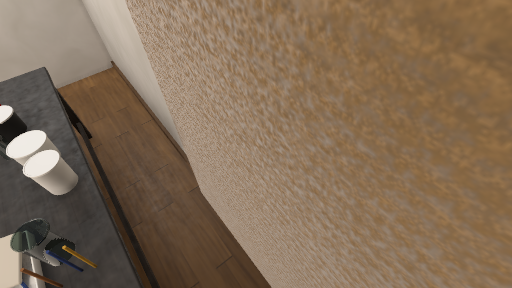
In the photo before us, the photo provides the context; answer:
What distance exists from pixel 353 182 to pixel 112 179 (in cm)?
244.6

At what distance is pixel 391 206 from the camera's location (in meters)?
0.202

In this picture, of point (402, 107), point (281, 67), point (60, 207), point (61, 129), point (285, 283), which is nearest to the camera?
point (402, 107)

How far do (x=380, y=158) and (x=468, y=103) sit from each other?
0.229 ft

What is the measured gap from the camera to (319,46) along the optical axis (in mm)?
180

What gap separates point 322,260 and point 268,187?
0.126 metres

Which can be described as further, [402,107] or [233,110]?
[233,110]

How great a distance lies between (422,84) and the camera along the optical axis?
0.448 feet

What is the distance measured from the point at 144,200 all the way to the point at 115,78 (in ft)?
6.088

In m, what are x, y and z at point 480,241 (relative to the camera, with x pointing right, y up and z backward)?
(0.129, -0.056, -0.155)

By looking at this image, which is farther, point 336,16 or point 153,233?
point 153,233

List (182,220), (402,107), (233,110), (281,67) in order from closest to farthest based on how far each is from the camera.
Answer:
1. (402,107)
2. (281,67)
3. (233,110)
4. (182,220)

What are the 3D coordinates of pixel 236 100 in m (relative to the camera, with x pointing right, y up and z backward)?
(-0.025, 0.055, -0.338)

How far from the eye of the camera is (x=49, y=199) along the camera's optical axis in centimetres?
131.6

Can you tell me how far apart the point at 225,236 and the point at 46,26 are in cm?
283.4

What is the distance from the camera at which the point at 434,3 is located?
11.5cm

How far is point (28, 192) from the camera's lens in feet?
4.427

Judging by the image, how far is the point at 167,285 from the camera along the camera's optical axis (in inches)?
67.70

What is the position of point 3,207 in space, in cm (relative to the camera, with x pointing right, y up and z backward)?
(-122.1, -30.7, -130.0)

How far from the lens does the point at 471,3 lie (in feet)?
0.344

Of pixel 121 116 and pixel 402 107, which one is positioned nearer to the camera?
pixel 402 107

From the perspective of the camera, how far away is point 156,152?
245.1 cm

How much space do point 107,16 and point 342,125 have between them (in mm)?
2379
